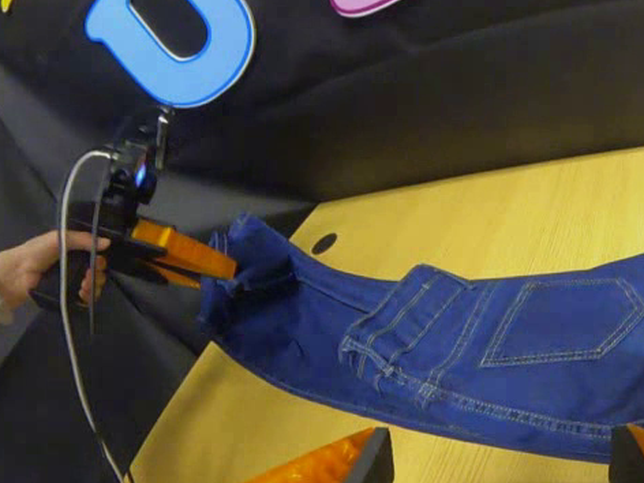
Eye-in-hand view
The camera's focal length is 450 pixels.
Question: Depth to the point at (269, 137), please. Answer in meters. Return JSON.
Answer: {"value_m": 0.740}

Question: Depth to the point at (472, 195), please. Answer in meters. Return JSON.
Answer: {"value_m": 0.608}

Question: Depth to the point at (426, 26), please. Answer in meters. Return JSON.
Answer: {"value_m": 0.438}

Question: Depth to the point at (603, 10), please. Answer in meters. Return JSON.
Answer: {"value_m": 0.313}

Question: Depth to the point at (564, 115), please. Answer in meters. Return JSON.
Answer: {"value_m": 0.457}

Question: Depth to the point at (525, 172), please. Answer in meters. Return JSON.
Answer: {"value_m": 0.565}

